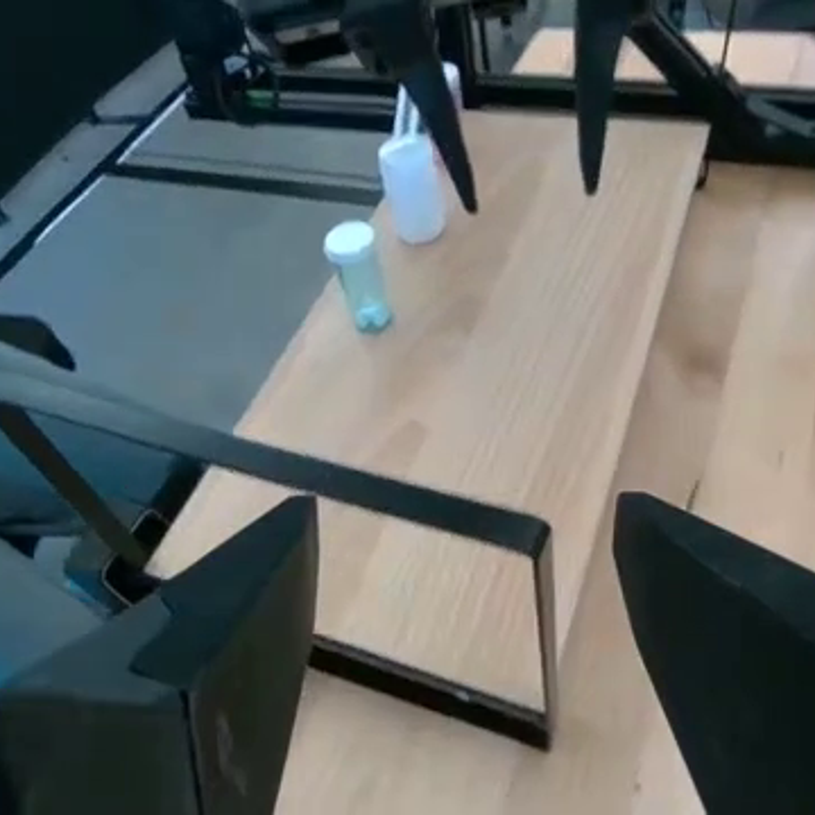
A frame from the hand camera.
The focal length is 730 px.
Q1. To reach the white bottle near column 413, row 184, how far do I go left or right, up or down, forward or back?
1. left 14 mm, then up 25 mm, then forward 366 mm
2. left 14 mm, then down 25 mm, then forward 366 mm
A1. 1

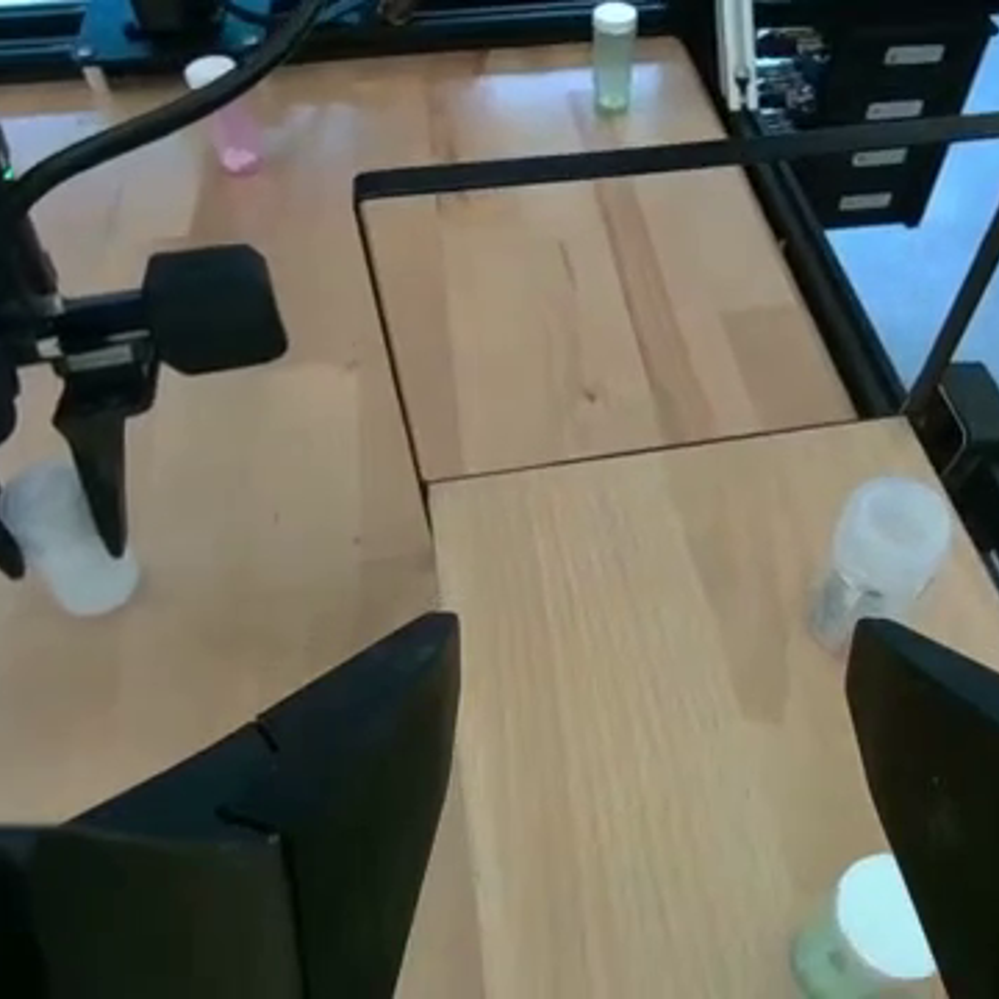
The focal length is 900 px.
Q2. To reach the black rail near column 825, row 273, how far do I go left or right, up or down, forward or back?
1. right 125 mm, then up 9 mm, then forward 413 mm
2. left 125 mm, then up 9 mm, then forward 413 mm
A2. 1

